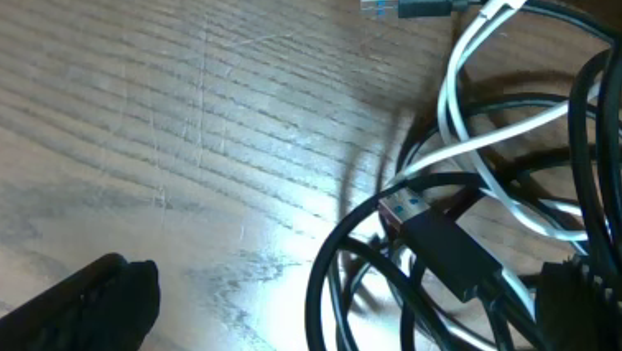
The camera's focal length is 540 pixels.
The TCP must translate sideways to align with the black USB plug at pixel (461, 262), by 0.03 meters right.
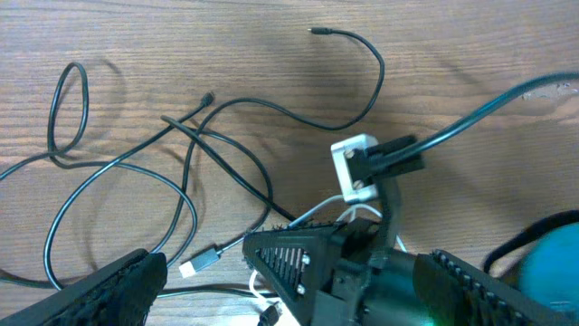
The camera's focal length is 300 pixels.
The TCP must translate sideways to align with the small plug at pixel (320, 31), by 0.04 meters right.
